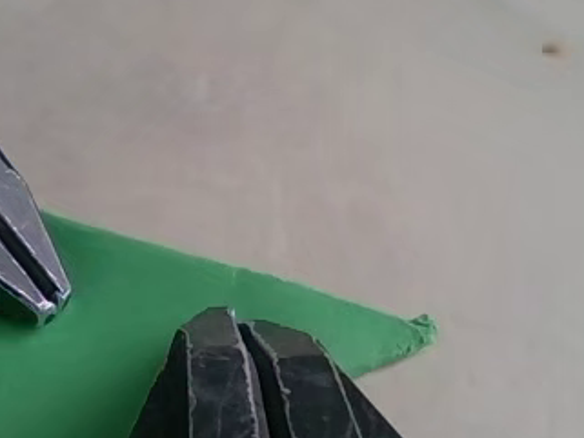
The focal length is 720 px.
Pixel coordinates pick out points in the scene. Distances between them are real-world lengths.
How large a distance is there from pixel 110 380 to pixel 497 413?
58mm

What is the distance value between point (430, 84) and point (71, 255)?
90mm

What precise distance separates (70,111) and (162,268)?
0.050 metres

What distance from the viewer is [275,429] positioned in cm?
6.9

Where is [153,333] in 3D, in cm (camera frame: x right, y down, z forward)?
(-2.2, 1.8, 11.0)

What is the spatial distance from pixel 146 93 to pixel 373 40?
0.188 ft

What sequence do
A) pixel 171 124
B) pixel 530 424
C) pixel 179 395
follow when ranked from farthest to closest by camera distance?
pixel 171 124 > pixel 530 424 > pixel 179 395

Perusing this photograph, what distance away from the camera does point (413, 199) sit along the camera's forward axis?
0.139m

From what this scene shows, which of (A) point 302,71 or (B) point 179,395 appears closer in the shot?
(B) point 179,395

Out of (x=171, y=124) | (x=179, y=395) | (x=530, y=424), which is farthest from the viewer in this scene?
(x=171, y=124)

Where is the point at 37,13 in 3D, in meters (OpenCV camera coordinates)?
(-0.064, -0.052, 0.173)

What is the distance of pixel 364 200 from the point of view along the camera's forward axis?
138 millimetres

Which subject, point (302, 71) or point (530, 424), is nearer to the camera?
point (530, 424)

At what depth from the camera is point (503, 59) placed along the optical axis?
174mm

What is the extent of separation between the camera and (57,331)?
0.355 feet

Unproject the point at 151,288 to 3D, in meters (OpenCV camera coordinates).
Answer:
(-0.024, 0.012, 0.117)

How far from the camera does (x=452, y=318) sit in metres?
0.121

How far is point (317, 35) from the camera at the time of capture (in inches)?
6.92

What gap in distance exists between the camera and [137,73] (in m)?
0.160

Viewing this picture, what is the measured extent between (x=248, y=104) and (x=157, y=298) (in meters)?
0.057

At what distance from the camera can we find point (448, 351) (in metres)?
0.116

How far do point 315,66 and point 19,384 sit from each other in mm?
100
